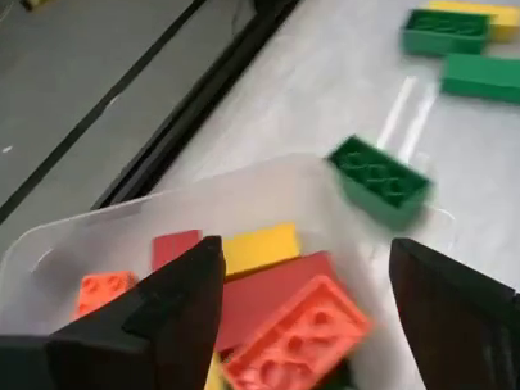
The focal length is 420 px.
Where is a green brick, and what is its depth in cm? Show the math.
Location: (441, 33)
Edges: (402, 30), (488, 36)
Size in pixels = √((488 - 402)² + (36 - 30)²) = 86 px
True size ≈ 6.5 cm
Distance from the camera = focal length · true size / size in pixels = 420 · 6.5 / 86 = 31.7 cm
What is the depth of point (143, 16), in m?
2.275
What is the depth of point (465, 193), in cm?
26.6
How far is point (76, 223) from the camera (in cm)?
23.8
